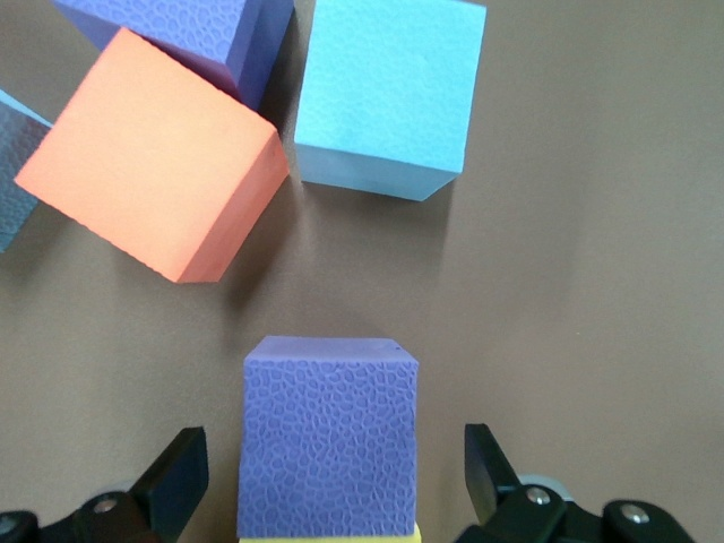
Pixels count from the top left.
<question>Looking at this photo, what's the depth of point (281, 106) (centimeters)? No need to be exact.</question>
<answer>around 20cm</answer>
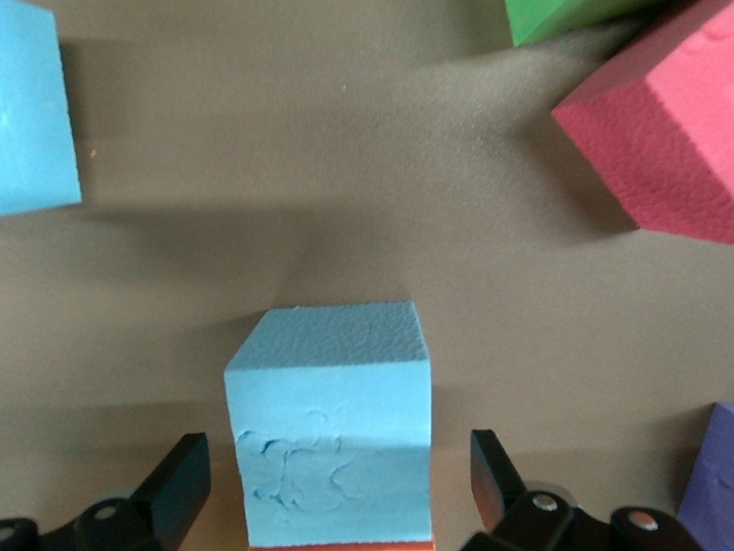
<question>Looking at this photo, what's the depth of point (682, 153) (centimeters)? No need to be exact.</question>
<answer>around 12cm</answer>
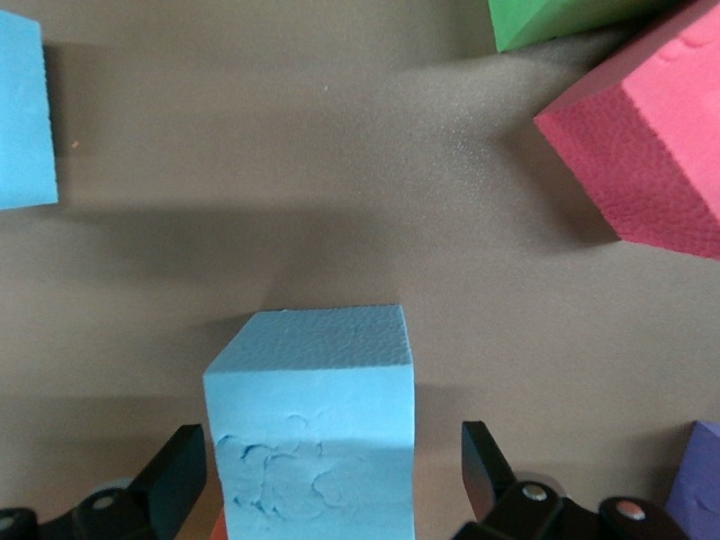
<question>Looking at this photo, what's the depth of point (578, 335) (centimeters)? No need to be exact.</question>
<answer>around 18cm</answer>
